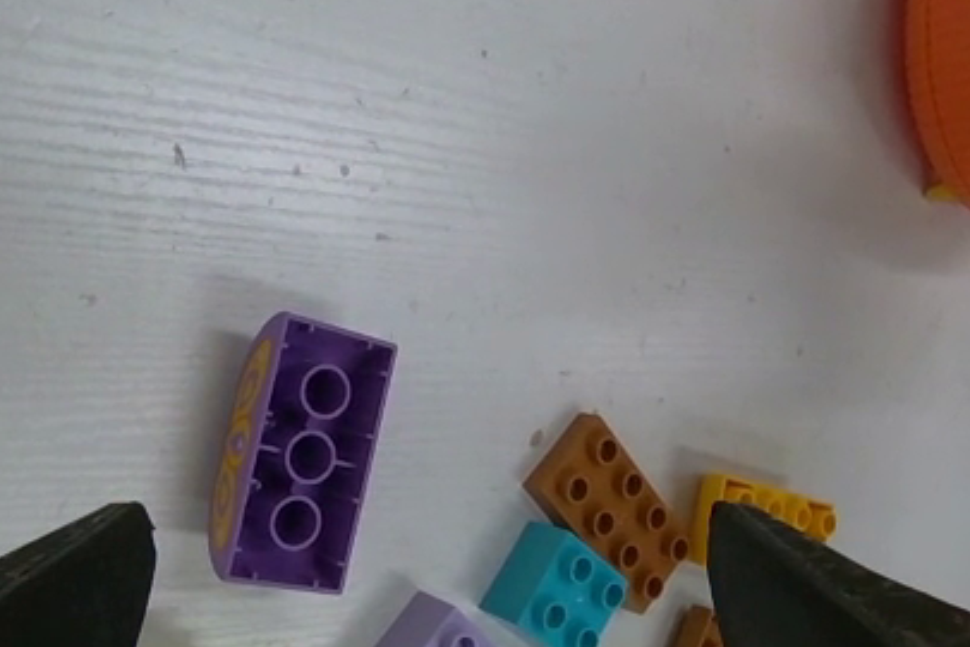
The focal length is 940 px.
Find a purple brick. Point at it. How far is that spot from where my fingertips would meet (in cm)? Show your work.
Where the fingertips would meet: at (422, 523), depth ≈ 14.9 cm
Purple brick: at (300, 442), depth ≈ 23.0 cm
Forward = object depth − fingertip depth = 23.0 − 14.9 = 8.1 cm
Right of the fingertips ≈ -3.3 cm
Down from the fingertips ≈ -1.1 cm
Distance = √(forward² + right² + down²) = √(8.1² + (-3.3)² + (-1.1)²) = 8.8 cm
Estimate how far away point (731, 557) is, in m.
0.14
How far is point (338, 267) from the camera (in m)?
0.25
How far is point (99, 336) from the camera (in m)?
0.22
